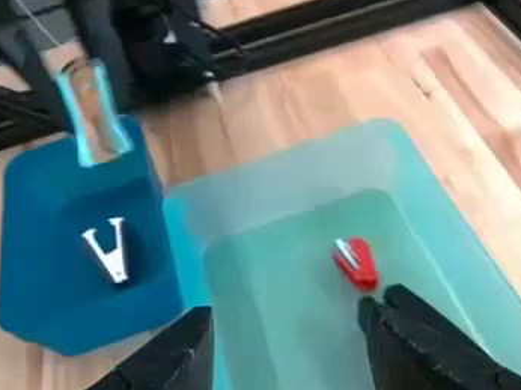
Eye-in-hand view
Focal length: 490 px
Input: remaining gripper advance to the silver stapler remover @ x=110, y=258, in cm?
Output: 28.4
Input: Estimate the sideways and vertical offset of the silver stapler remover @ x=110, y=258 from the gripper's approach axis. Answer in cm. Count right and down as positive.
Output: [-12.9, 10.2]
